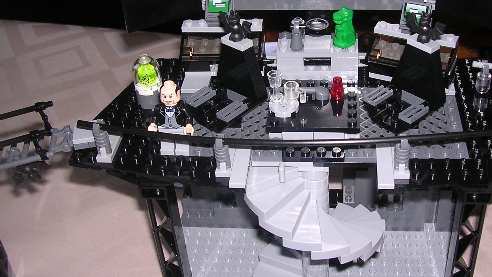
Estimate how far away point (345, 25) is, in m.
0.383
